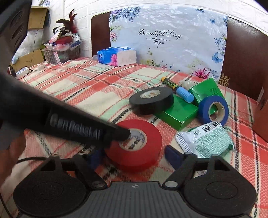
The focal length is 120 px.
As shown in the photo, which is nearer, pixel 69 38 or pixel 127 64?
pixel 127 64

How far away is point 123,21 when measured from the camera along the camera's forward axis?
0.404 m

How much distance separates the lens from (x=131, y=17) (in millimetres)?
380

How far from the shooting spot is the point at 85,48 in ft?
2.097

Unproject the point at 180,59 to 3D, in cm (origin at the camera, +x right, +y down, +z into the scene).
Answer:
(15.4, -20.7, 38.0)

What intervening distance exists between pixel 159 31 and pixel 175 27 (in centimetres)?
6.5

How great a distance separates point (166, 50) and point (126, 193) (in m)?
0.455

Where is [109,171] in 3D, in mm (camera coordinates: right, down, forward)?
(-37, 74, 159)

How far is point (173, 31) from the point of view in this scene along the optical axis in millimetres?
334

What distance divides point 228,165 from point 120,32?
0.572 metres

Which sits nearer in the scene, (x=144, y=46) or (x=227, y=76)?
(x=227, y=76)

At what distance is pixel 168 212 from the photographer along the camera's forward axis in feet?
0.125

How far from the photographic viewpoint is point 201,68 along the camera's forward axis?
1.154 feet

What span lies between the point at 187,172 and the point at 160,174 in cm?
10.0

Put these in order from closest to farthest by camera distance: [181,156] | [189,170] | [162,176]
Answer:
[189,170]
[181,156]
[162,176]

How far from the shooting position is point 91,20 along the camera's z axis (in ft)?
1.612

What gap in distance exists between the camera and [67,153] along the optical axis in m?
0.181
